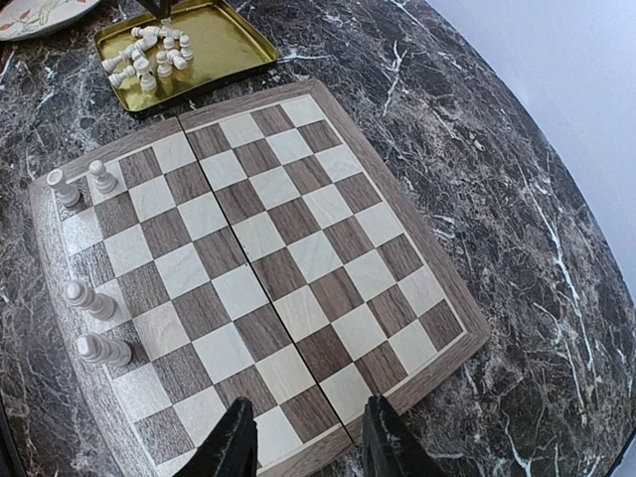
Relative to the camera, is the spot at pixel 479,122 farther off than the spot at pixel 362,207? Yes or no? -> yes
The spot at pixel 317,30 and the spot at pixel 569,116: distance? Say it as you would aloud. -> forty centimetres
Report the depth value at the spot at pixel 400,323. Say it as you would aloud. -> twenty-three centimetres
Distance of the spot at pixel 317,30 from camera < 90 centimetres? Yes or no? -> yes
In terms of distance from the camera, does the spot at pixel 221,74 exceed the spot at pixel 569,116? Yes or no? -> no
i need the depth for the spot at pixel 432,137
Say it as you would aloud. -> thirty-five centimetres
